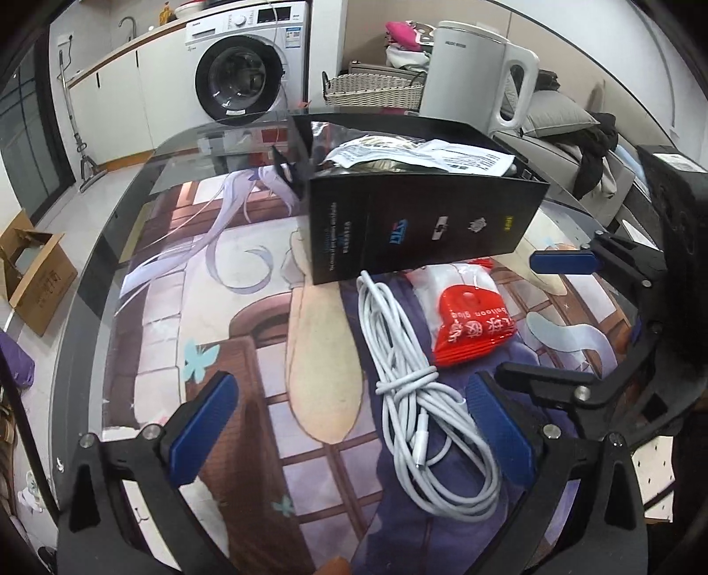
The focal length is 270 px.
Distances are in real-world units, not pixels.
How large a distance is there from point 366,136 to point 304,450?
0.231m

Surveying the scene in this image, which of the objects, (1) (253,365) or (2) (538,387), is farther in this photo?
(1) (253,365)

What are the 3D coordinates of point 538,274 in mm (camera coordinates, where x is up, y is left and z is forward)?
(17, -162, 197)

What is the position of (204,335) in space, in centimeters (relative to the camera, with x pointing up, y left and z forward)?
(-2.4, 8.7, 14.1)

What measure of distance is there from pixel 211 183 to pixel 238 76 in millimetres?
1287

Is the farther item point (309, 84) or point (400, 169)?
point (309, 84)

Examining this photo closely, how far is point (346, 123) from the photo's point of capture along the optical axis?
196 mm

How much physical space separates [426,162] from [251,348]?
0.493 feet

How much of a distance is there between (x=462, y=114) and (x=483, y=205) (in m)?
0.339

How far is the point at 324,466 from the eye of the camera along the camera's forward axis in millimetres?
106

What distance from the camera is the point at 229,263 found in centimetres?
17.7

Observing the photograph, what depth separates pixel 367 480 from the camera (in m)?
0.103

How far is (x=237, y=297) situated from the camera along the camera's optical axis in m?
0.160

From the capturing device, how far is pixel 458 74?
0.307 meters

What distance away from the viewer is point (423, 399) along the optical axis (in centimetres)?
11.3

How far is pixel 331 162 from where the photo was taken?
14.7cm

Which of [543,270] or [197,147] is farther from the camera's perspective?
[197,147]

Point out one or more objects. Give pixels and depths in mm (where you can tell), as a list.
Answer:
- white kettle (474,71)
- coiled white cable (421,398)
- washing machine (241,75): 957 mm
- wicker basket (372,91): 813 mm
- open black box (421,212): 146 mm
- red-and-white plastic packet (469,319): 132 mm
